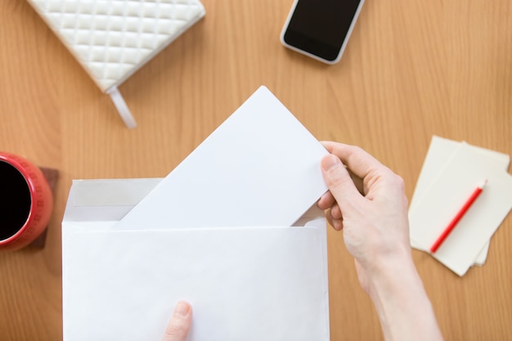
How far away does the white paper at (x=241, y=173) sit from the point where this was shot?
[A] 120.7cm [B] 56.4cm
B
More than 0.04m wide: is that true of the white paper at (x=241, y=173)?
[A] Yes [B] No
A
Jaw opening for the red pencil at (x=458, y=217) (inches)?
0.2in
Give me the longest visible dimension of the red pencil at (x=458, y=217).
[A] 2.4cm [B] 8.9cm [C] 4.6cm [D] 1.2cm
B
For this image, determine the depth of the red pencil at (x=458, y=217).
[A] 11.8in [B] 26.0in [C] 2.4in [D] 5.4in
B
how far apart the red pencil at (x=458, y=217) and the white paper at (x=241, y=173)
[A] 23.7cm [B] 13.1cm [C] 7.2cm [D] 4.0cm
A
